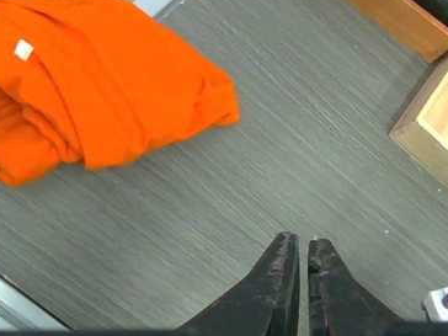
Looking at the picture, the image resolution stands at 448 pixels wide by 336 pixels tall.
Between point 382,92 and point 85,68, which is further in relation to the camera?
point 382,92

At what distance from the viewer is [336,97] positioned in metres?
0.483

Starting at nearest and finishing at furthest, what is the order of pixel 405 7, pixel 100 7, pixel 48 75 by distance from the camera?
pixel 48 75
pixel 100 7
pixel 405 7

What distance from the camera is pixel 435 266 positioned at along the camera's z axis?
0.459 meters

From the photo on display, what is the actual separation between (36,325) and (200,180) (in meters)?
0.157

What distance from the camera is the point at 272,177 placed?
45.1 centimetres

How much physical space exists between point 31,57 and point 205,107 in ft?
0.404

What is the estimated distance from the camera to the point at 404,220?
1.525 ft

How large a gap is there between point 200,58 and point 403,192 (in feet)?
0.706

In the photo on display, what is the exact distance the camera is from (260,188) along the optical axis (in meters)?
0.446

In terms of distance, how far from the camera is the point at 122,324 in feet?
1.312

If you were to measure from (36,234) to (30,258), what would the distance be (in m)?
0.018

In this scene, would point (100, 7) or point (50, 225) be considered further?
point (100, 7)

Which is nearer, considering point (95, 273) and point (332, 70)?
point (95, 273)

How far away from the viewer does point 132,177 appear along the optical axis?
1.406 feet

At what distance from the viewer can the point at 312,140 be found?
1.533ft

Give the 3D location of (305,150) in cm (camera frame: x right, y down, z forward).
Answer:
(7.3, -1.5, 46.3)

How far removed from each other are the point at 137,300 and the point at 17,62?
0.600 feet

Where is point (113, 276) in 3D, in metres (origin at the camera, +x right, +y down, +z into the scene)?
(-0.079, 0.080, 0.407)

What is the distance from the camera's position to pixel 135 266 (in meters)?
0.412

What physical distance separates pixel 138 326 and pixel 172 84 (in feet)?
0.594

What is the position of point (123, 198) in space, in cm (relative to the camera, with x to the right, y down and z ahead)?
(-7.4, 2.4, 42.3)

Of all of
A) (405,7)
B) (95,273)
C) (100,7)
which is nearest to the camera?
(95,273)
